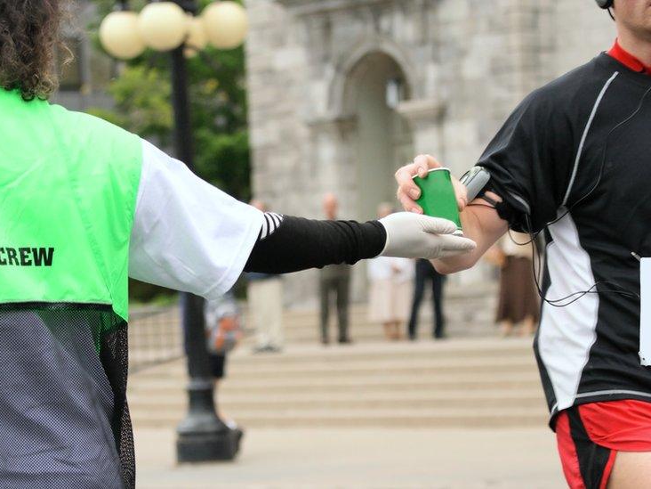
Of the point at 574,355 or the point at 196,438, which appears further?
the point at 196,438

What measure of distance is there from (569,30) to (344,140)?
4.12m

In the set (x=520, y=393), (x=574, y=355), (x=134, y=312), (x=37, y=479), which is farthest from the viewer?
(x=134, y=312)

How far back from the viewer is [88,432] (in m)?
2.89

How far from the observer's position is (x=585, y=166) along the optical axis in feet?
13.4

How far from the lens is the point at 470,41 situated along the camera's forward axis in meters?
21.2

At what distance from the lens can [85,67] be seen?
4645 centimetres

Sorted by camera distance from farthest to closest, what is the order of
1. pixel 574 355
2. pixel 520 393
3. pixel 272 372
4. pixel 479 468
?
1. pixel 272 372
2. pixel 520 393
3. pixel 479 468
4. pixel 574 355

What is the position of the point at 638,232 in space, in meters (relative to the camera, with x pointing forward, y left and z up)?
(4.02, -0.85, 0.03)

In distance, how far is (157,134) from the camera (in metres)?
38.9

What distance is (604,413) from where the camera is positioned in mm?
3940

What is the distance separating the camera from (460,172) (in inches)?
826

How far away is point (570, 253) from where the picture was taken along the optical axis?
415 cm

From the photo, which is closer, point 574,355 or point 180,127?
point 574,355

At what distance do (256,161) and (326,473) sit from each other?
1325cm

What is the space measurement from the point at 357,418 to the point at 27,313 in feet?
42.9

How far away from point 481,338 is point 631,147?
15.8 m

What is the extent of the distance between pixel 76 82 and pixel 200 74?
6678mm

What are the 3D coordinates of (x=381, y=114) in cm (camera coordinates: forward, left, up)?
(2344, -89, 206)

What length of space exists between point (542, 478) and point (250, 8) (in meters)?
15.6

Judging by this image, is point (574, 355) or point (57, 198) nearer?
point (57, 198)

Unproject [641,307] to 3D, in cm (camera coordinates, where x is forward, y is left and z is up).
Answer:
(401, -85, -17)

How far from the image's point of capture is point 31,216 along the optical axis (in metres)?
2.87
